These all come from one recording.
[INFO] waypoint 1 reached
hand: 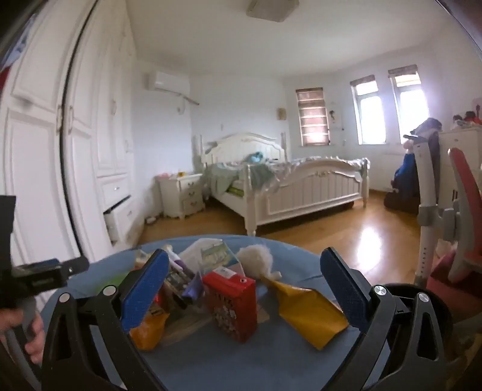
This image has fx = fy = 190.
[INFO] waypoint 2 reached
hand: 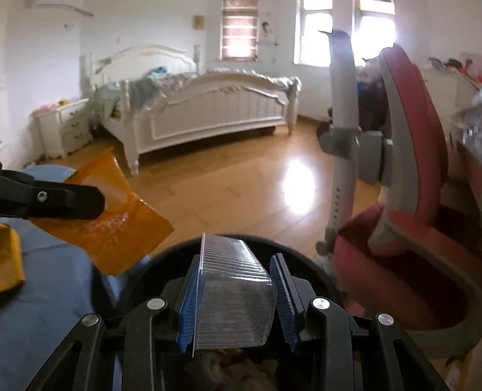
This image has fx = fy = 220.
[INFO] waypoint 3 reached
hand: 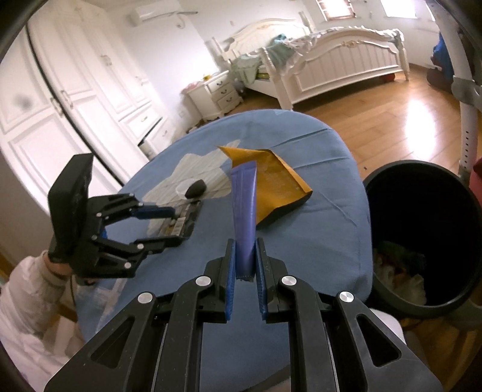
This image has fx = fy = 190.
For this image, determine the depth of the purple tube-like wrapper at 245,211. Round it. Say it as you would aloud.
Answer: twelve centimetres
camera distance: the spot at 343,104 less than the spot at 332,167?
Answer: no
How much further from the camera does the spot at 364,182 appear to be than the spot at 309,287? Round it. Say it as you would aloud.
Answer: twenty-one centimetres
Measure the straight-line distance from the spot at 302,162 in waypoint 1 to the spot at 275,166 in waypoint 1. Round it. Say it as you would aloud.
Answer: thirty-two centimetres
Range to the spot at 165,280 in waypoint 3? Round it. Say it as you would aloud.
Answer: nineteen centimetres
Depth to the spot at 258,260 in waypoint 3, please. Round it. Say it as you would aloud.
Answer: ten centimetres
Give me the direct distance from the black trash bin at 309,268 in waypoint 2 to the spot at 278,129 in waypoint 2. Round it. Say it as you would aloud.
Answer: two hundred sixty-two centimetres
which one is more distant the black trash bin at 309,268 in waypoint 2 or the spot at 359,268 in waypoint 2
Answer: the spot at 359,268 in waypoint 2
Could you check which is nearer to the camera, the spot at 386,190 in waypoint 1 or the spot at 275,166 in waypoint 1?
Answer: the spot at 275,166 in waypoint 1
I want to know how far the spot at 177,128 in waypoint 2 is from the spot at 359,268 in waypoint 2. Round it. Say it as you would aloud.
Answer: one hundred fifty-nine centimetres
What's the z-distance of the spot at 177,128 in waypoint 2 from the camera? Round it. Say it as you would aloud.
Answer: one hundred sixty-one centimetres
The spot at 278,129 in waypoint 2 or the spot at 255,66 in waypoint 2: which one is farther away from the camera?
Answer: the spot at 255,66 in waypoint 2
